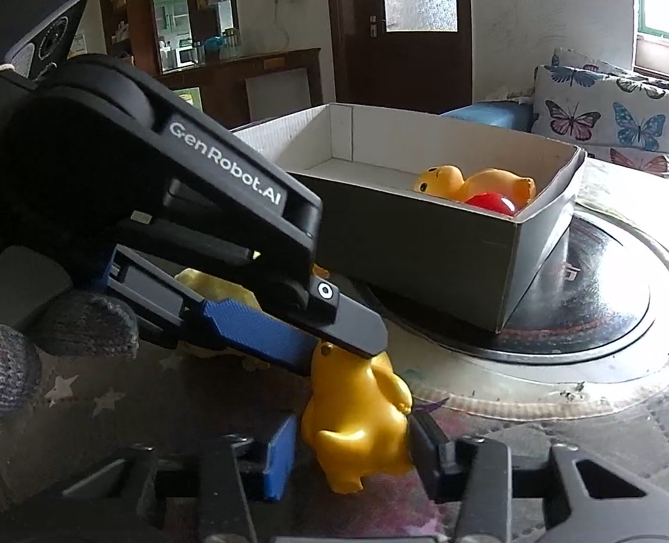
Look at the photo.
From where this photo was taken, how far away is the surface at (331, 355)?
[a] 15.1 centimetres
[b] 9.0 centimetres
[a] 15.1 centimetres
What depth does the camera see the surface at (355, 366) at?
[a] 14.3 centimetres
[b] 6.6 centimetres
[a] 14.3 centimetres
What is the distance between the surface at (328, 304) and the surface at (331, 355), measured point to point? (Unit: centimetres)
2.1 centimetres
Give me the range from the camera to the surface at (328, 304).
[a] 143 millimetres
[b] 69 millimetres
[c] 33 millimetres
[a] 143 millimetres
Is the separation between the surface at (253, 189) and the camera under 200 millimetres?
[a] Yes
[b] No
[a] Yes
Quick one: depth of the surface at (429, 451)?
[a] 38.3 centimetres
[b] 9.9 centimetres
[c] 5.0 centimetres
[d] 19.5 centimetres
[b] 9.9 centimetres
